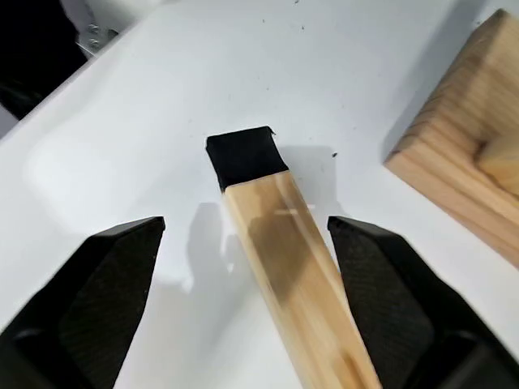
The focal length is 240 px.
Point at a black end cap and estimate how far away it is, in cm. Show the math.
Position in the image: (242, 156)
Edges: (211, 165), (275, 144)
Size in pixels = sqrt((275 - 211)**2 + (165 - 144)**2) = 67 px
Real size ~ 4.1 cm
Depth = focal length * real size / size in pixels = 240 * 4.1 / 67 = 14.7 cm
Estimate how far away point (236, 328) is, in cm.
12.7
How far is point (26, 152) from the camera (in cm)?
13.6
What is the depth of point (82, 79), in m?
0.150
